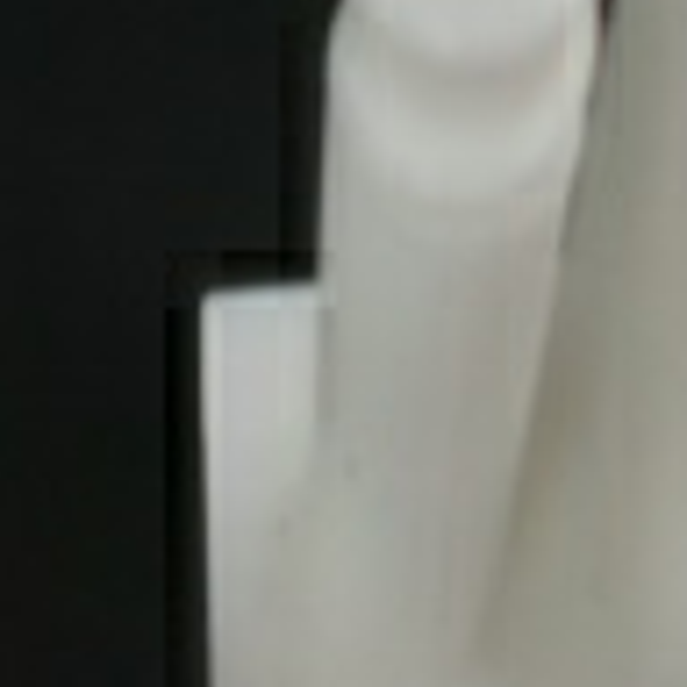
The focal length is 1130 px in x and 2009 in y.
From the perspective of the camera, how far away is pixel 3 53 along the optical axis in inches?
7.86

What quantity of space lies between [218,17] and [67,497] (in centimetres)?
6.2

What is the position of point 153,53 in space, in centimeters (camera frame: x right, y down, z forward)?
(-3.4, -3.0, 20.2)

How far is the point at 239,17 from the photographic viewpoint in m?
0.21

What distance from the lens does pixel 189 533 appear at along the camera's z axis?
0.17m

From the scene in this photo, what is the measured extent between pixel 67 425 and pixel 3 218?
2.7 cm

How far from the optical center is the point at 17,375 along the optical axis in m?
0.18

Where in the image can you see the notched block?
(547, 647)

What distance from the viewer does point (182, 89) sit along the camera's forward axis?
199 millimetres

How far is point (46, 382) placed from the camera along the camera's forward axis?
176 millimetres

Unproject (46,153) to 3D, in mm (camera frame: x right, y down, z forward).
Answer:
(-52, -18, 192)

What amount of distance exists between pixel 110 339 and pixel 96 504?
1.7cm

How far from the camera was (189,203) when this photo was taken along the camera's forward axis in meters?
0.19

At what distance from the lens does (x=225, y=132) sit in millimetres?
197
